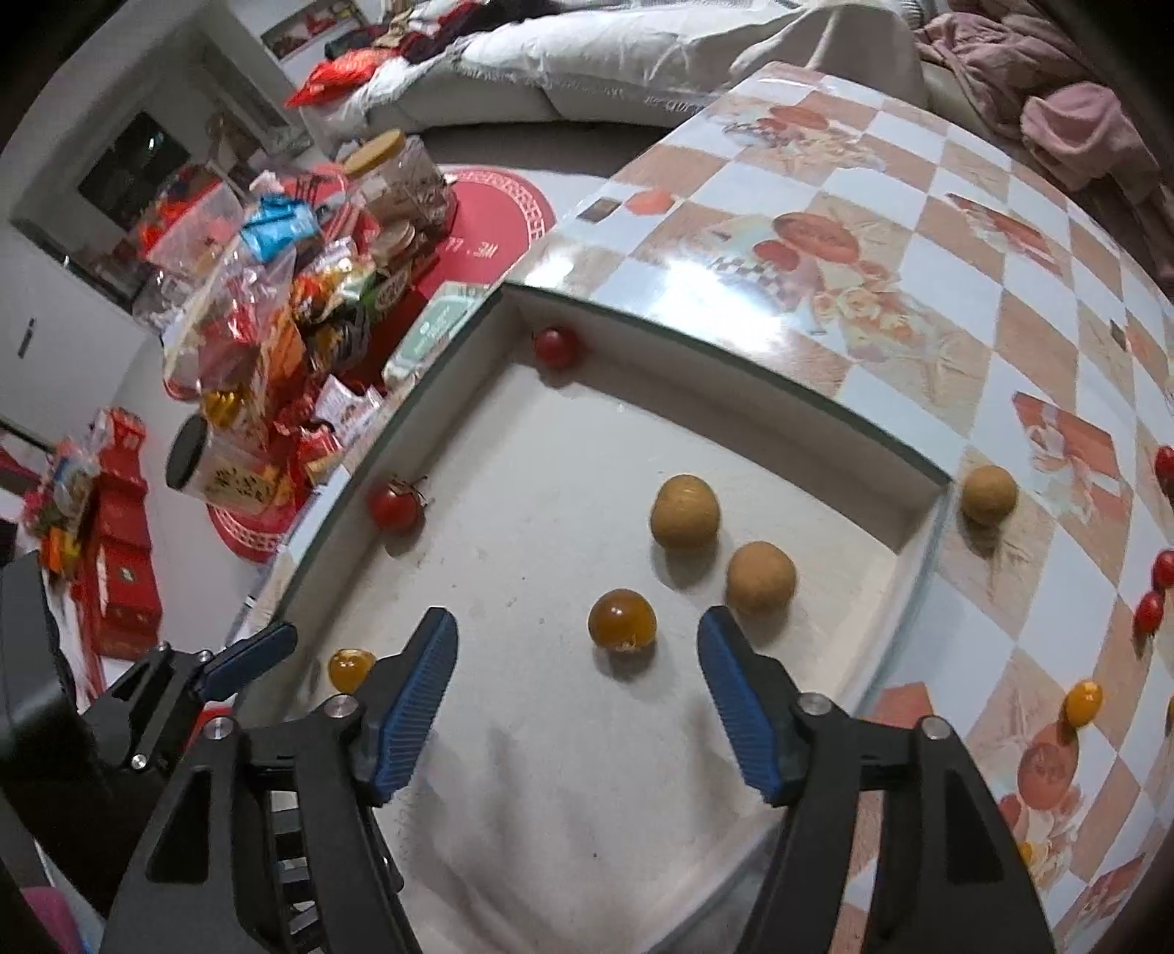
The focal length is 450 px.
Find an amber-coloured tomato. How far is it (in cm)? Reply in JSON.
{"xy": [622, 618], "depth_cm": 14.4}
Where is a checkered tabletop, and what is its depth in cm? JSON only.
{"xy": [916, 293], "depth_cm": 16.9}
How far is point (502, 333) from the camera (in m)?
0.21
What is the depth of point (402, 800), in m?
0.16
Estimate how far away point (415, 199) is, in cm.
53.0
